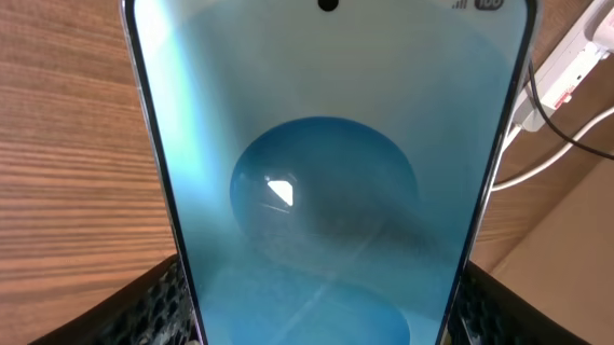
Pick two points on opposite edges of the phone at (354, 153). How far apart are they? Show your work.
Actual size: about 7.2 cm
Edges: (154, 153), (499, 153)
Apparent size = 499 - 154 = 345 px
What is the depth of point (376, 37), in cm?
6.3
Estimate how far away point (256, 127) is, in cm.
7.1
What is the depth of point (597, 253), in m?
0.65
